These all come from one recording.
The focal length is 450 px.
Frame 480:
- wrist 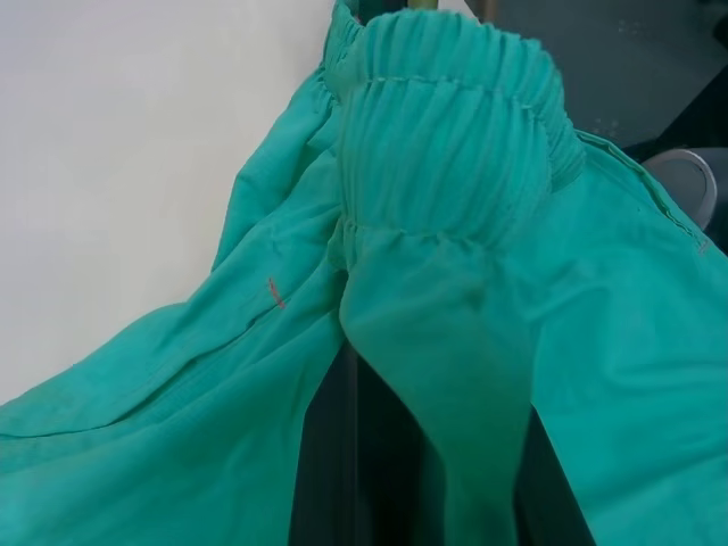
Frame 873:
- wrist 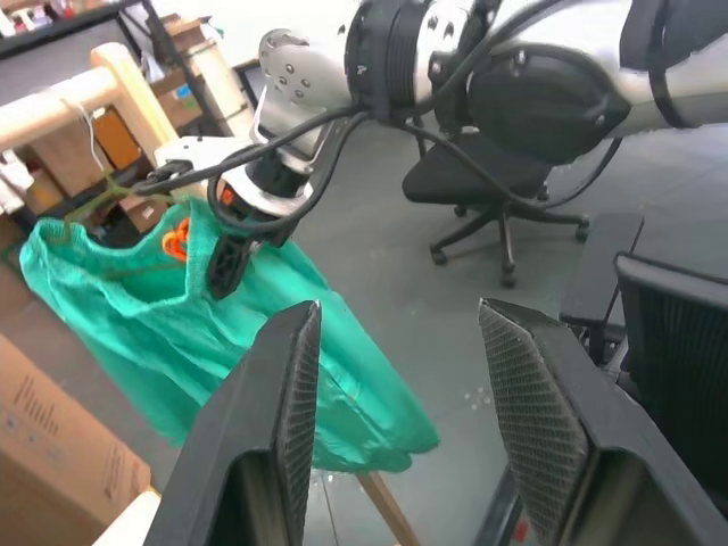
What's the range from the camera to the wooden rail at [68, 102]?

0.348 m.

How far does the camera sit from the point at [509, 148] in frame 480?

0.068 m.

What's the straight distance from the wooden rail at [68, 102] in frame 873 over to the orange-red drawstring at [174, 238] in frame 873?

0.137 m.

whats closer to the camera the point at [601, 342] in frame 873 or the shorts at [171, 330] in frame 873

The shorts at [171, 330] in frame 873.

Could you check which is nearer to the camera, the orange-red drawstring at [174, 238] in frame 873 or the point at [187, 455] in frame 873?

The point at [187, 455] in frame 873.

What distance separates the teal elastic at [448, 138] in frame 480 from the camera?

0.066 m.

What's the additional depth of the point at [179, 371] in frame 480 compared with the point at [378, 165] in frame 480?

0.049 m.

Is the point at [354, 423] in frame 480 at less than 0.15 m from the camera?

Yes.

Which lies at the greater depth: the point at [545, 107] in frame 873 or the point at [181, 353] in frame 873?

The point at [181, 353] in frame 873.

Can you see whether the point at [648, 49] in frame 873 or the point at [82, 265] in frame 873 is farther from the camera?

The point at [82, 265] in frame 873.

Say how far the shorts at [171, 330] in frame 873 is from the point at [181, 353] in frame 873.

0.026 m.

